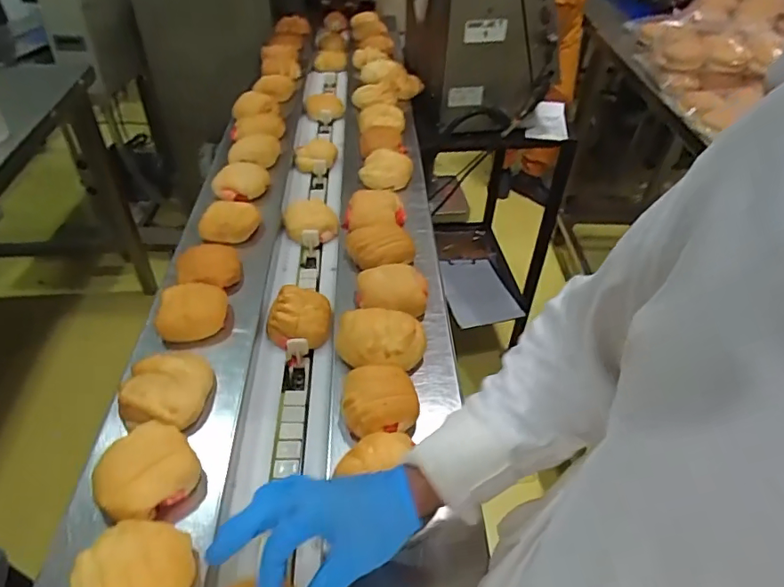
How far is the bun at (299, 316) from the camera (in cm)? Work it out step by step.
Edges: (267, 317), (332, 317)
True size ≈ 9.2 cm
Apparent size = 332 - 267 = 65 px
Focal length ≈ 510 px
Distance = focal length · true size / apparent size = 510 · 9.2 / 65 = 72.2 cm
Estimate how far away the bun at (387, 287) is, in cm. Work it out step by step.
Edges: (356, 290), (428, 290)
True size ≈ 10.0 cm
Apparent size = 428 - 356 = 72 px
Distance = focal length · true size / apparent size = 510 · 10.0 / 72 = 70.8 cm
